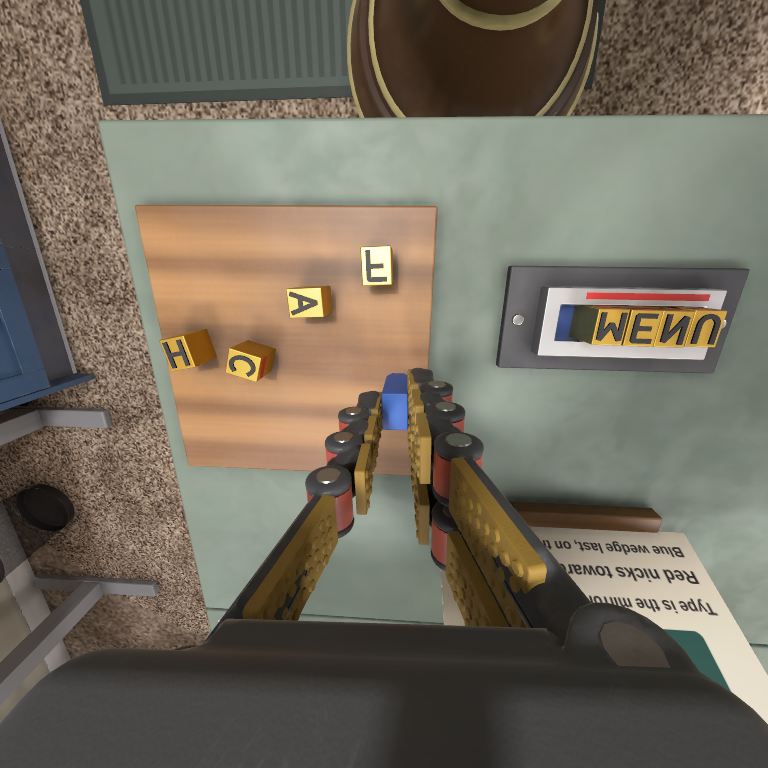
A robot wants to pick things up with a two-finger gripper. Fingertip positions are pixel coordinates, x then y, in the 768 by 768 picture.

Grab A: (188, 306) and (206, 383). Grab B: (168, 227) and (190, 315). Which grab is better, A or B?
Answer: A

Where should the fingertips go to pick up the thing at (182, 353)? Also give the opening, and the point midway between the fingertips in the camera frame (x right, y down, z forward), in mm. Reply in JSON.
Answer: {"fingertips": [[162, 355], [230, 337]], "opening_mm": 55, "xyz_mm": [-136, -27, 239]}

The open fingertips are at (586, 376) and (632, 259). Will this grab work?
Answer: Yes

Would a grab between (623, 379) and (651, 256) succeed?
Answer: Yes

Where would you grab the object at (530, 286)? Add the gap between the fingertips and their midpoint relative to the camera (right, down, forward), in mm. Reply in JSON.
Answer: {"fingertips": [[596, 372], [639, 263]], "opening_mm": 74, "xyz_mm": [157, -42, 222]}

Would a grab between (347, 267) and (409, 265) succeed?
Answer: Yes

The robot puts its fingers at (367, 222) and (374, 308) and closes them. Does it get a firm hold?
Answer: Yes

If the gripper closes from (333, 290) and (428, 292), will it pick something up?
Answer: No

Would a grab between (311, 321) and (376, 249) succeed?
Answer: No

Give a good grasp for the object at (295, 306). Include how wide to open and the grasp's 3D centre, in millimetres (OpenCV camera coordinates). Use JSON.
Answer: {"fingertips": [[312, 270], [316, 328]], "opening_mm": 39, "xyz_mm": [-47, -57, 224]}

